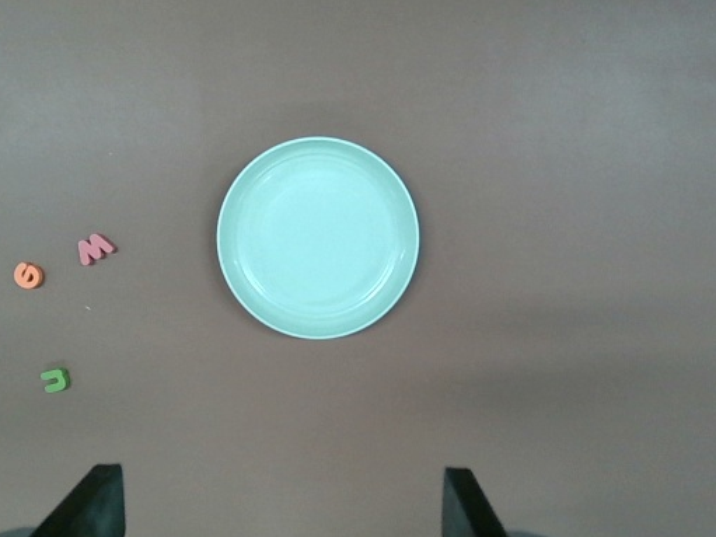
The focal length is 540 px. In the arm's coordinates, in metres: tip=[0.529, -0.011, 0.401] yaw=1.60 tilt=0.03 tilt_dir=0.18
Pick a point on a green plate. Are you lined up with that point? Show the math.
Green plate: at (317, 236)
Spot straight below the gripper: (308, 284)
Offset right in the picture ≈ 0.010 m
Offset up in the picture ≈ 0.050 m
Picture right, in the arm's axes = (cos(yaw), sin(yaw)) = (cos(1.60), sin(1.60)) = (-0.029, 1.000)
Picture up, in the arm's axes = (-sin(yaw), cos(yaw)) = (-1.000, -0.029)
Move = offset right * picture right + offset up * picture up = 0.010 * (-0.029, 1.000) + 0.050 * (-1.000, -0.029) = (-0.050, 0.009) m
Goal = tip + move = (0.529, -0.011) + (-0.050, 0.009) = (0.479, -0.002) m
Distance to move = sqrt((-0.050)^2 + 0.009^2) = 0.051 m
Lined up (within 0.02 m)? 0.051 >= 0.02, so no
